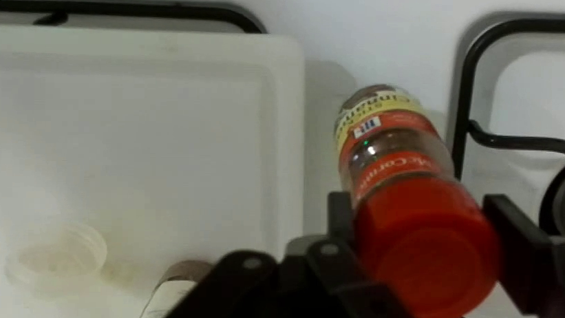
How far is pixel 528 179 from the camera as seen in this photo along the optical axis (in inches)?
11.53

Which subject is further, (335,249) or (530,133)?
(530,133)

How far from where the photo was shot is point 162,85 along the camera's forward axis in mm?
251

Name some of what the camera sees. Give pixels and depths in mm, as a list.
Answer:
- red-capped orange bottle (400,178): 155 mm
- translucent cup (57,256): 276 mm
- smooth cover (155,129): 261 mm

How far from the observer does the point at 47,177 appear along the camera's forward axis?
28.1cm

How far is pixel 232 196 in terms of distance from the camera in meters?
0.269

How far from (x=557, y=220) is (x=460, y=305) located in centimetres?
19.0

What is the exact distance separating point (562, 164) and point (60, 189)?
0.937ft

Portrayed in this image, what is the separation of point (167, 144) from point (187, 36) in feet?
0.186

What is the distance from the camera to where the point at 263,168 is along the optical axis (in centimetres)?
26.1

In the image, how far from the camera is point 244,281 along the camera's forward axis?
111 millimetres

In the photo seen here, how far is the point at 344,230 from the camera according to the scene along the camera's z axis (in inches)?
5.37

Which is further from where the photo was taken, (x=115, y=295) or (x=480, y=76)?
(x=115, y=295)

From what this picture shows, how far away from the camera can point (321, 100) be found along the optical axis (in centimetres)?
28.0

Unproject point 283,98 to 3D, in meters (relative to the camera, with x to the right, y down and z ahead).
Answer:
(0.001, -0.029, 0.246)

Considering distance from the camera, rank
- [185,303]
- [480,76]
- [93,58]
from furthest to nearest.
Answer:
[480,76], [93,58], [185,303]

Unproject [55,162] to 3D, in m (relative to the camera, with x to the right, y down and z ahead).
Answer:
(-0.119, 0.002, 0.277)

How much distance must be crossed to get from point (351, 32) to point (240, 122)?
76mm
